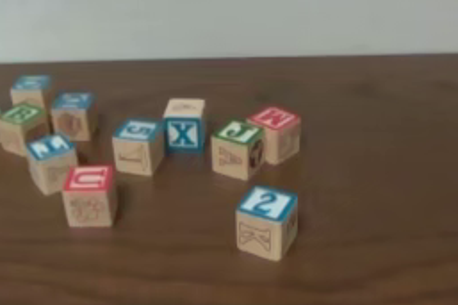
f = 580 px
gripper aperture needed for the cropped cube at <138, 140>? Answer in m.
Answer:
0.037 m
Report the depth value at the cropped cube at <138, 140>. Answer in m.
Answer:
0.424 m
